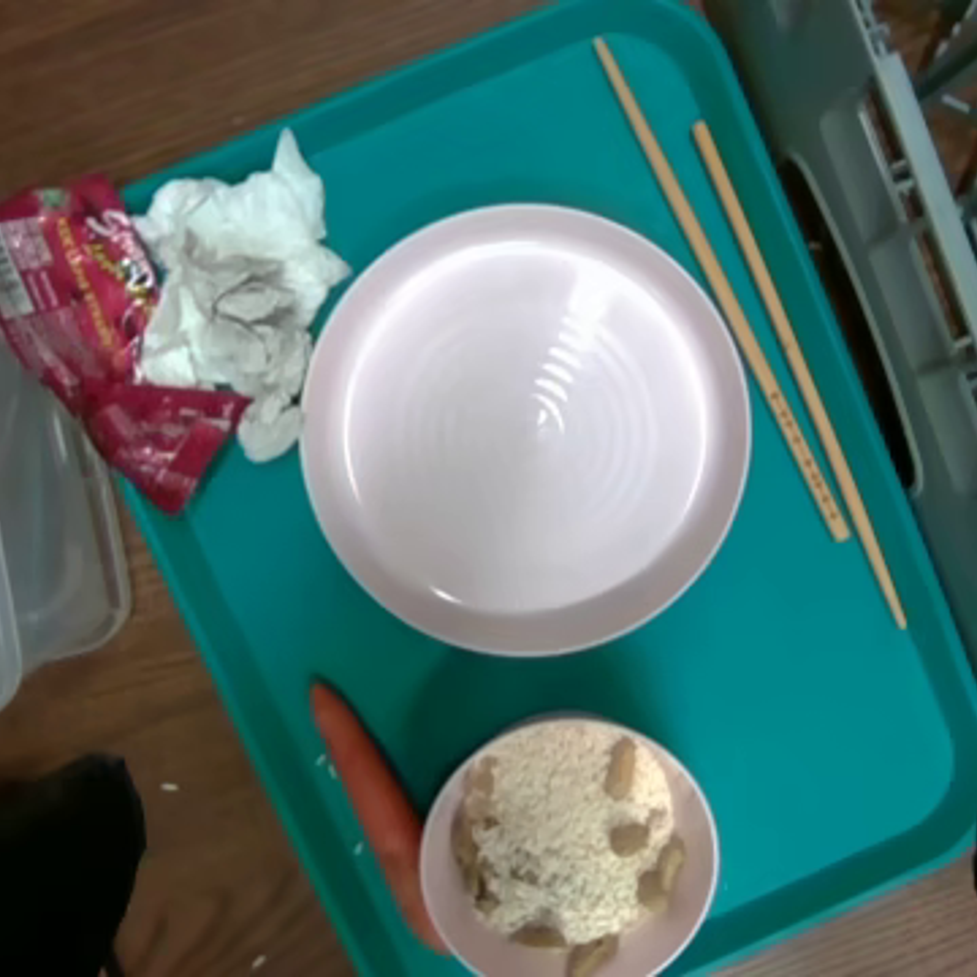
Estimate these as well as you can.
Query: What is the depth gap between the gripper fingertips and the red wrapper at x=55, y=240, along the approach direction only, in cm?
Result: ~27 cm
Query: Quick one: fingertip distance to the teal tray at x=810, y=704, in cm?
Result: ~33 cm
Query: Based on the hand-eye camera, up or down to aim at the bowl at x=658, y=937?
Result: Down
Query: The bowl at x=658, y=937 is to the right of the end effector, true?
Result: Yes
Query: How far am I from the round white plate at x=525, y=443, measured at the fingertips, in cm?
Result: ~29 cm
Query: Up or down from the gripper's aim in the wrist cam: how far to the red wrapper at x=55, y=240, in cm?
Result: Up: 1 cm
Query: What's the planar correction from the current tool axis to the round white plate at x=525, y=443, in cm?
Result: Left: 2 cm, down: 8 cm
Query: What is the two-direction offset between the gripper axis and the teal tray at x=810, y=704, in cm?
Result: Right: 11 cm, down: 19 cm
